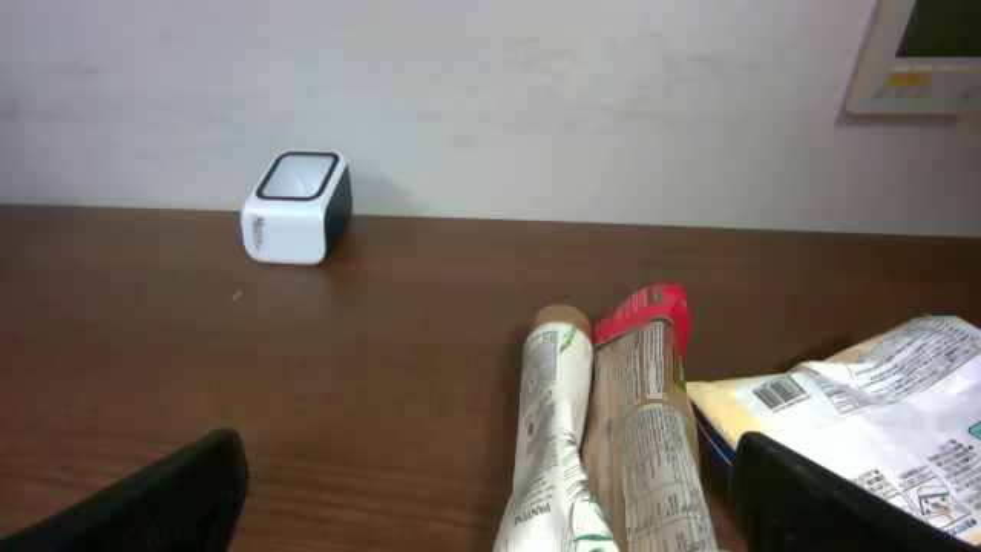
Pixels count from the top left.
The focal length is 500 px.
So is the tube located at x=554, y=430 left of the fingers, or right of them?
I'd say right.
How far ahead of the fingertips, along the gripper's axis, is the tube located at x=554, y=430? Measure in cm.
Close to 12.4 cm.
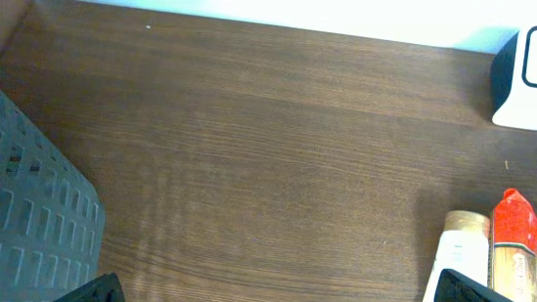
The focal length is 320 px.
So is the grey crate located at x=17, y=215 left of the fingers, or right of them?
I'd say left.
How far ahead of the fingertips, along the gripper's axis, is the grey crate located at x=17, y=215? Measure in cm.
Close to 13.2 cm.
